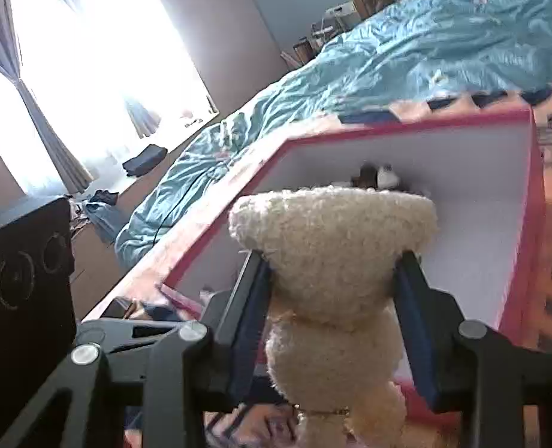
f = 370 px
Prompt: Depth check: is the surface at (x=154, y=0) in front of the surface at (x=265, y=114) from the camera's point of view? Write 1 for yes and 0 for no.
Response: 0

Prompt: Need the farther of the surface at (x=530, y=378) and the surface at (x=138, y=61) from the camera.
Response: The surface at (x=138, y=61).

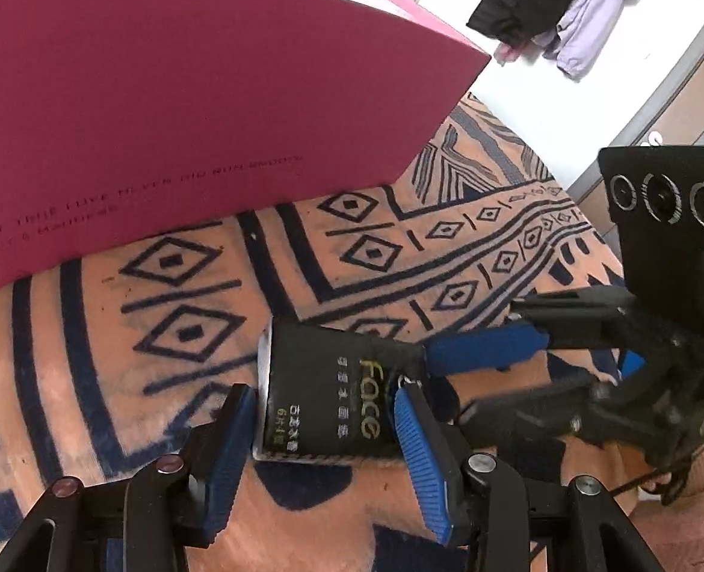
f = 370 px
Prompt: Depth check: is the surface at (x=162, y=344) in front of the surface at (x=567, y=257) from the camera's point of view? Write 1 for yes and 0 for no.
Response: 1

Prompt: Need the farther of the surface at (x=169, y=184) and the surface at (x=134, y=538) from the camera.
Response: The surface at (x=169, y=184).

